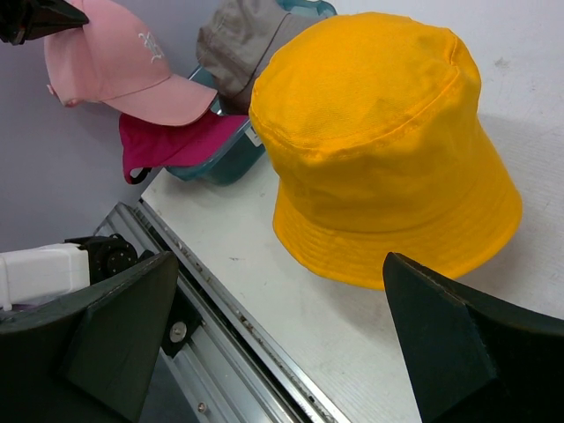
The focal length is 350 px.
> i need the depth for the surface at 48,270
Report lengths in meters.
The camera is 0.391 m from the surface at 48,270.
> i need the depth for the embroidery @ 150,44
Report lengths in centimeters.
About 51.5 cm.
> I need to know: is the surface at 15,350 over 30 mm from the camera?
Yes
